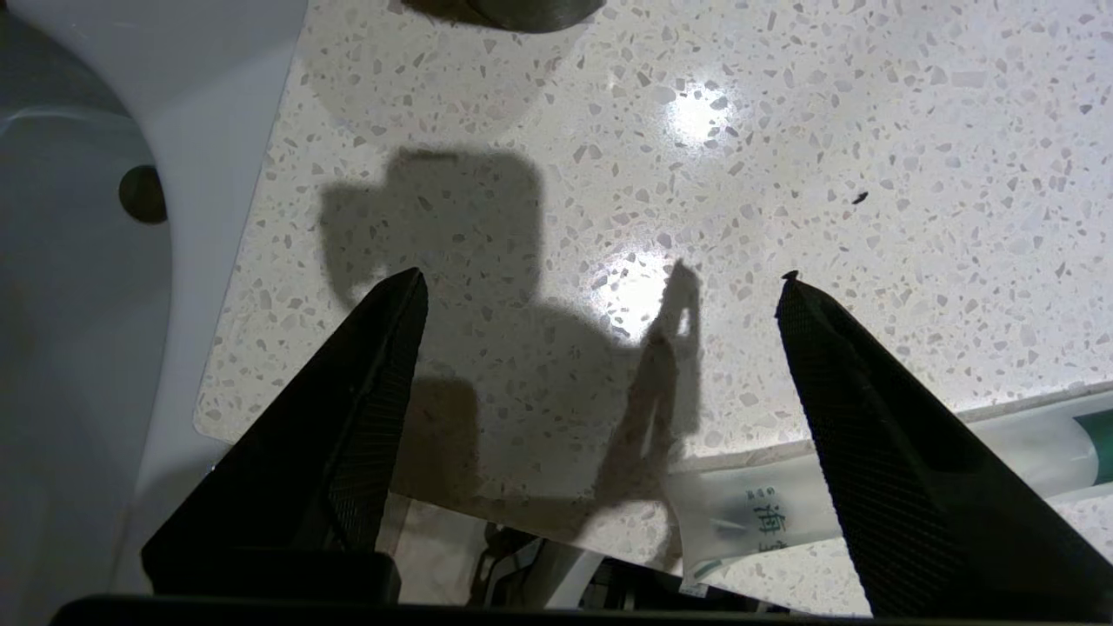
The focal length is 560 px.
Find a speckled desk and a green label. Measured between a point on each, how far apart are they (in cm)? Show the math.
Speckled desk: at (870, 131), depth ≈ 18.5 cm
Green label: at (1097, 444), depth ≈ 17.4 cm
Difference in the image plane ≈ 12.0 cm
Depth difference = 18.5 − 17.4 = 1.1 cm
Total distance = √(difference in the image plane² + depth difference²) = √(12.0² + 1.1²) = 12.1 cm
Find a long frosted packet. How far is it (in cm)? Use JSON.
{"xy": [765, 508], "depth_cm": 17.5}
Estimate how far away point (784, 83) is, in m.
0.184
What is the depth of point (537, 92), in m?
0.182
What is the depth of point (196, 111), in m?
0.402
